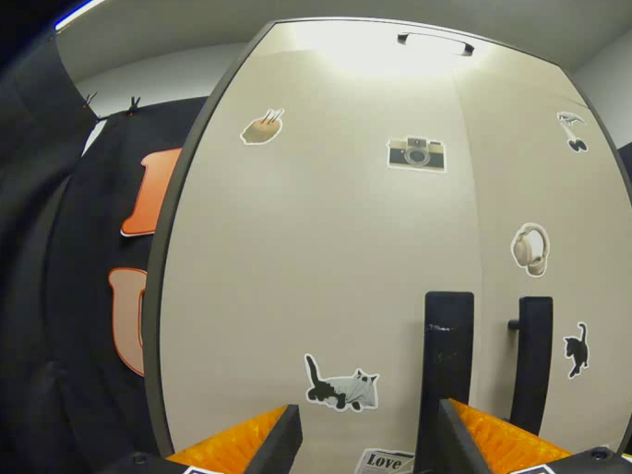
Estimate depth: the point at x=473, y=426. Use cm. Roughly is fine. Say it as you would aloud.
Answer:
nine centimetres
Along the viewing direction, how far away is the point at x=436, y=83? Use cm. Roughly is fine. Say it as you would aloud.
Answer:
twenty-nine centimetres
Measure the straight-line distance from the point at x=436, y=83 to the point at x=300, y=143. Use cm. Roughly is fine. Say it as you would aloud.
Answer:
nineteen centimetres
